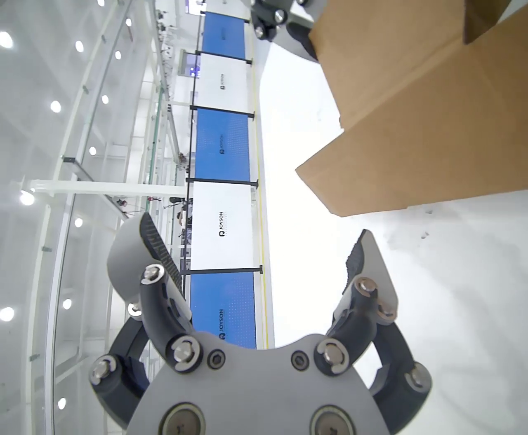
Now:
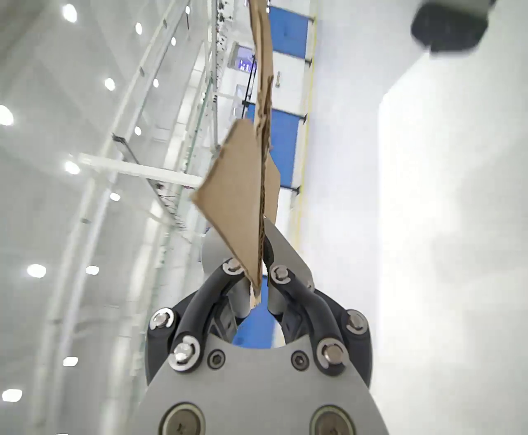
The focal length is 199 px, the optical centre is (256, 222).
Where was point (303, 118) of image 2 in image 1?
[252, 115]
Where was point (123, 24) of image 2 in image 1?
[61, 44]
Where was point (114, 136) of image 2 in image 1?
[64, 157]
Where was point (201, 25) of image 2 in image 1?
[144, 36]
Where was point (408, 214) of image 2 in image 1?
[274, 166]
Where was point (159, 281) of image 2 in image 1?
hidden
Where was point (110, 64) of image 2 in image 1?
[53, 86]
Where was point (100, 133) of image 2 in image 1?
[51, 158]
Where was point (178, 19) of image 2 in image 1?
[117, 32]
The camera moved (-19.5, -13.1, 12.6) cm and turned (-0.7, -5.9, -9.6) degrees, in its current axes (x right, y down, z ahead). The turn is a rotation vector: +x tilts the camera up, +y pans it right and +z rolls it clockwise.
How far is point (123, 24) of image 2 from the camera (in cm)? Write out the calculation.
In image 1: (61, 44)
Lens distortion: too large to triangulate
Estimated depth ≈ 350.2 cm
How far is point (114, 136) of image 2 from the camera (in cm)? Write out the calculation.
In image 1: (64, 157)
Lens distortion: too large to triangulate
Estimated depth ≈ 323.9 cm
